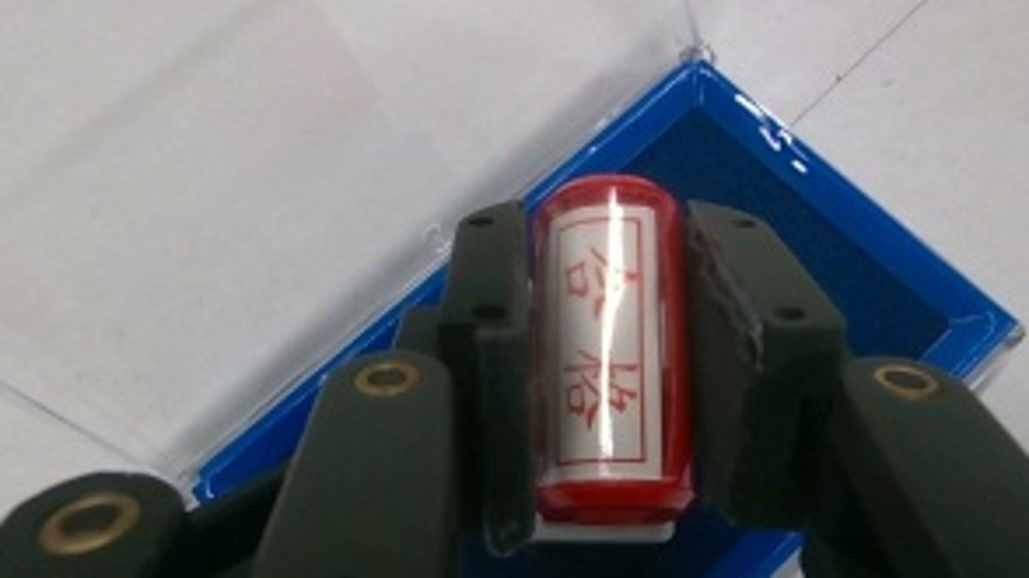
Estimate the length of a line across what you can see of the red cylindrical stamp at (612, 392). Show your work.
Real size ≈ 5.0 cm
Edges: (612, 176), (612, 537)
Size in the image = 537 - 176 = 361 px
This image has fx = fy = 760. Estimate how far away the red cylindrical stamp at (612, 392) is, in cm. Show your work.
Distance = focal length * real size / size in the image = 760 * 5.0 / 361 = 10.5 cm
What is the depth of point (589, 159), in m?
0.151
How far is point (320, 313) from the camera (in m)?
0.164
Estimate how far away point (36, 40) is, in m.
0.190
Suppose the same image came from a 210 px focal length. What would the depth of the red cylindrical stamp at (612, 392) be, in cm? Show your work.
Distance = focal length * real size / size in the image = 210 * 5.0 / 361 = 2.9 cm
